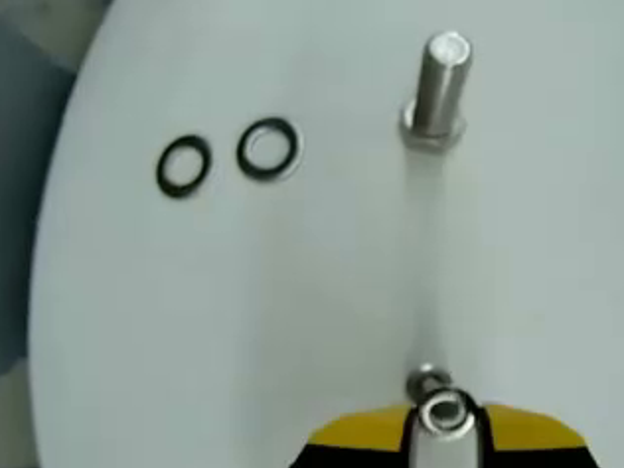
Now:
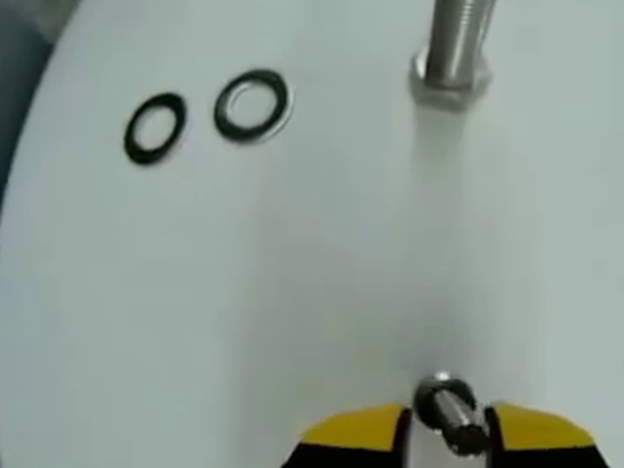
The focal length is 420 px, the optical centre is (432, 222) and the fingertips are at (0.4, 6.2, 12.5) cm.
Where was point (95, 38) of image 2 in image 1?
[112, 79]
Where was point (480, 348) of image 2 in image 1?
[464, 355]
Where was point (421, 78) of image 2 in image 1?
[409, 127]
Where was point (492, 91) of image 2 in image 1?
[468, 136]
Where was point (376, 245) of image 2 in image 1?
[374, 270]
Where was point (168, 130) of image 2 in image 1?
[196, 168]
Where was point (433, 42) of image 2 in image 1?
[418, 101]
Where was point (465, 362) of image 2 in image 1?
[452, 367]
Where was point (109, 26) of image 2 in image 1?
[125, 65]
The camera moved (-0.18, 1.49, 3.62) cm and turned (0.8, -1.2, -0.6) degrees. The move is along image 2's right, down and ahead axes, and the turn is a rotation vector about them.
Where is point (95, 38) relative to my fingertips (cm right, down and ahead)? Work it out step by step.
Match in image 1: (112, 79)
Lens distortion: too large to triangulate
Depth by eye ≈ 16.4 cm
Right of the camera ≈ -19.2 cm
Down from the camera ≈ -10.5 cm
Offset = (right, down, depth) − fingertips = (-19.2, -10.5, 16.4) − (0.4, 6.2, 12.5) = (-19.6, -16.7, 3.9) cm
Is that point where the fingertips would close? no
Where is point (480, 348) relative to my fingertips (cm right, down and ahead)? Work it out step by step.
Match in image 1: (464, 355)
Lens distortion: too large to triangulate
Depth by eye ≈ 14.3 cm
Right of the camera = (x − centre x) × depth / focal length = (480 − 432) × 14.3 / 420 = 1.6 cm
Down from the camera = (y − centre y) × depth / focal length = (348 − 222) × 14.3 / 420 = 4.3 cm
Offset = (right, down, depth) − fingertips = (1.6, 4.3, 14.3) − (0.4, 6.2, 12.5) = (1.2, -1.9, 1.8) cm
Is that point where the fingertips would close? no
